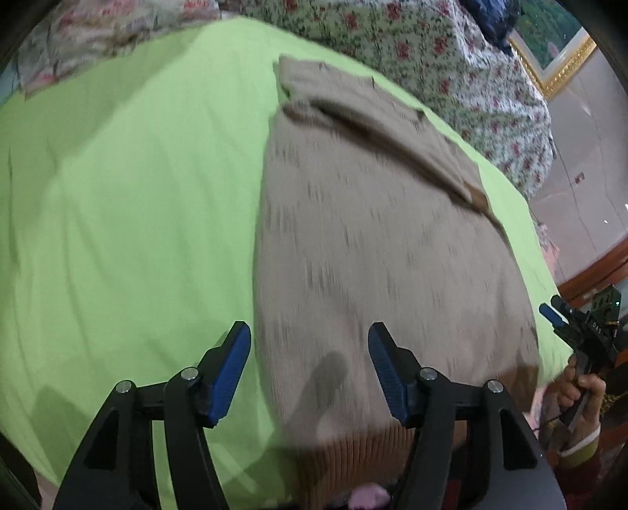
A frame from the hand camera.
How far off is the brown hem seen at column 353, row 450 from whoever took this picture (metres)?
Approximately 0.122 m.
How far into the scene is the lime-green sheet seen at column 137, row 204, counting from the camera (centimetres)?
It's 13.2 cm away.
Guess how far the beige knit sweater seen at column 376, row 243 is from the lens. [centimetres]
It's roughly 20.6 cm from the lens.
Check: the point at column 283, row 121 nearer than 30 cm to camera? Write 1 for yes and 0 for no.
1
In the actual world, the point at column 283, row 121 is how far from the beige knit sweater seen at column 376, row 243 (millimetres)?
Best guess: 155 mm.
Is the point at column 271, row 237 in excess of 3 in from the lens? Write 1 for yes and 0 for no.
1
